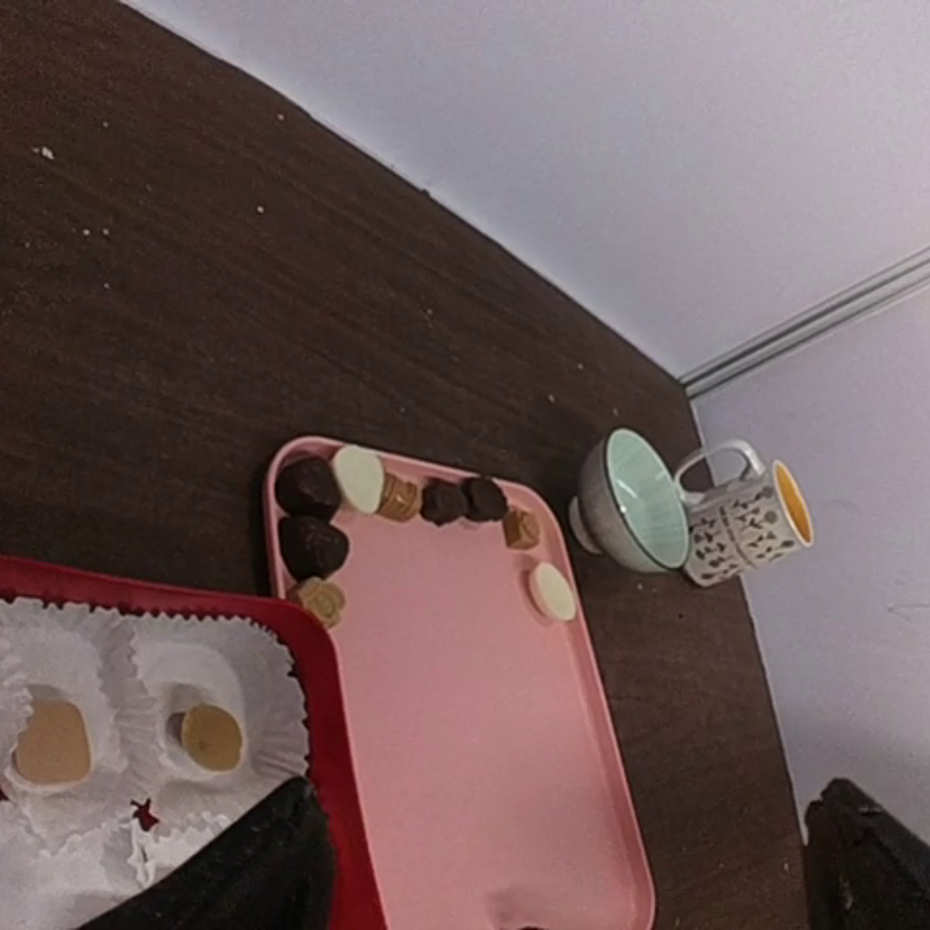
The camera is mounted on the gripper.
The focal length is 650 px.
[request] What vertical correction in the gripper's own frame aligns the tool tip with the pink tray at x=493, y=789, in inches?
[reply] The TCP, moving up or down in the end effector's frame to center on the pink tray at x=493, y=789, needs to go 7.4 in down.
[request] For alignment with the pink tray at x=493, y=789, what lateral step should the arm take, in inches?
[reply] I'd say 1.6 in to the left.
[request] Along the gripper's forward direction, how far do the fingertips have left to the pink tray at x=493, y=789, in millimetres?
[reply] Around 157 mm to go.
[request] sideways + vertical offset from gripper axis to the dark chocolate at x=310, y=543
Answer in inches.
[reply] It's 4.5 in to the left and 1.9 in down in the gripper's frame.
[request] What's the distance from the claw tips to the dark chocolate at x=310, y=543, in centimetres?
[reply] The dark chocolate at x=310, y=543 is 21.1 cm away.
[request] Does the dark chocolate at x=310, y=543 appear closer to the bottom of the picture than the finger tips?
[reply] No.
